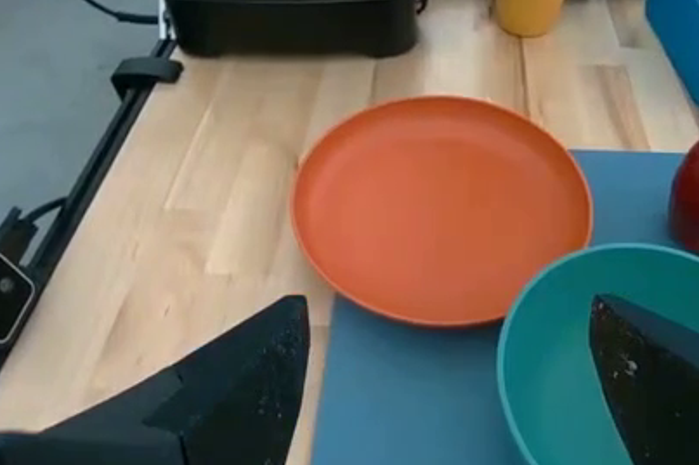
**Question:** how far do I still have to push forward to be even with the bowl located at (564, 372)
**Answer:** around 165 millimeters

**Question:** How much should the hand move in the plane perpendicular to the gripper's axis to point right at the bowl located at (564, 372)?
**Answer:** 78 millimeters to the right and 131 millimeters down

